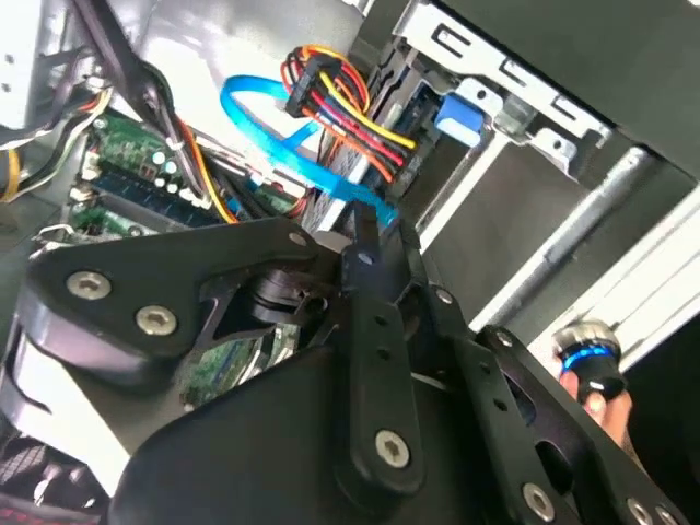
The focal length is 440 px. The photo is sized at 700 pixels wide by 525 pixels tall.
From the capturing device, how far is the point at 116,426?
0.061 meters

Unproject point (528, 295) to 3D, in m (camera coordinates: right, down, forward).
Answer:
(0.075, 0.015, 0.179)

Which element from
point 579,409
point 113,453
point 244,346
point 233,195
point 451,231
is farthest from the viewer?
point 244,346

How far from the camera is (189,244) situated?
8.8 centimetres

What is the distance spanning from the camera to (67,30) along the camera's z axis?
0.849 feet

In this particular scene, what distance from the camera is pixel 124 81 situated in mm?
186

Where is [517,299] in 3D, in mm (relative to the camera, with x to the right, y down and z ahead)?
(71, 16, 182)

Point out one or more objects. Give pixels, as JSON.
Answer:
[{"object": "blue flat cable", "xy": [249, 129]}]

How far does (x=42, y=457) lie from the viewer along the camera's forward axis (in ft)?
1.046

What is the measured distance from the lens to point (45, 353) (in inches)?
2.54

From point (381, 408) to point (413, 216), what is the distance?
122mm

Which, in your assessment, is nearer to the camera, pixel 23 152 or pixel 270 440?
pixel 270 440

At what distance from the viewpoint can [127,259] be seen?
0.076 m

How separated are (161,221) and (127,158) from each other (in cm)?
5.0

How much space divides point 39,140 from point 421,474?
13.91 inches

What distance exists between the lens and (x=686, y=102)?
0.447 ft

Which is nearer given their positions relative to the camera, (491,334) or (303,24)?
(491,334)

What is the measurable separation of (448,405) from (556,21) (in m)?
0.112
